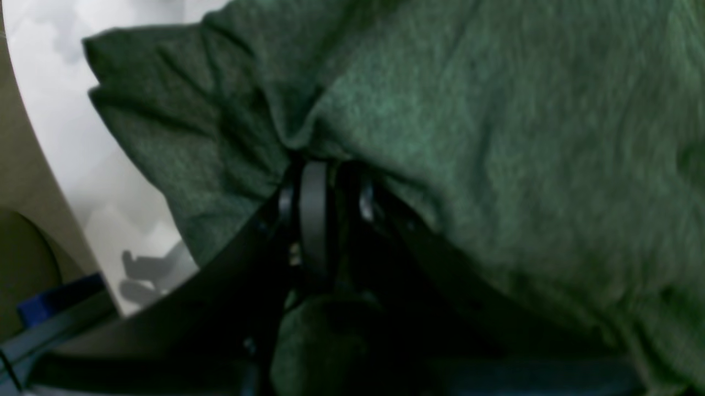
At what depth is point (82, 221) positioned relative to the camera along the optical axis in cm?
14.2

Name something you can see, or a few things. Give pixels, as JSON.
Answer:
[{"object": "T-shirt", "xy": [496, 137]}]

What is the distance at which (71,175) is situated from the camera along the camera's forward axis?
138mm

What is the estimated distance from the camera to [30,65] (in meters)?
0.13

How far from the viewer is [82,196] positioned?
0.458 ft

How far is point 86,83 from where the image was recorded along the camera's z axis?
129 mm
